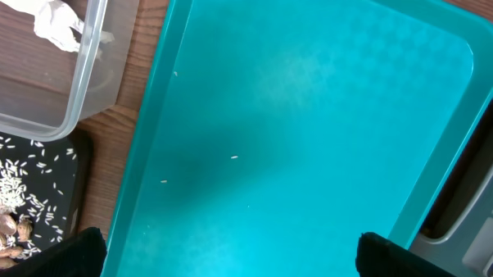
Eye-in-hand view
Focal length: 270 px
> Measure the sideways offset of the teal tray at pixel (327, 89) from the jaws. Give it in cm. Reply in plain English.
The side-to-side move that centers the gripper on the teal tray at pixel (327, 89) is 9.2 cm to the right.
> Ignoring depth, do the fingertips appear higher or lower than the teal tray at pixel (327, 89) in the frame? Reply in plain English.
The fingertips are lower in the frame.
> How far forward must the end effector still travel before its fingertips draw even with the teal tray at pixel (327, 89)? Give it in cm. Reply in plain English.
Along the gripper's pointing direction, the teal tray at pixel (327, 89) lies ahead of the fingertips by 18.1 cm.
